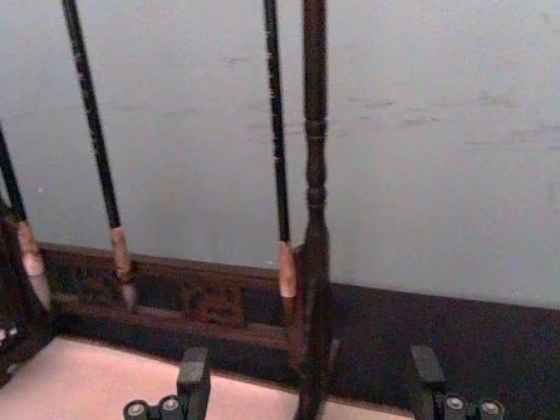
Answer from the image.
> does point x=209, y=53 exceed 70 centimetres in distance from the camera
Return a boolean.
false
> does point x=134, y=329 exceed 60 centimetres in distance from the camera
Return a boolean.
false
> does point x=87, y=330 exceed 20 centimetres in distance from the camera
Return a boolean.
true
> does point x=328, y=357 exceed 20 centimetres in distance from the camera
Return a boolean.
true
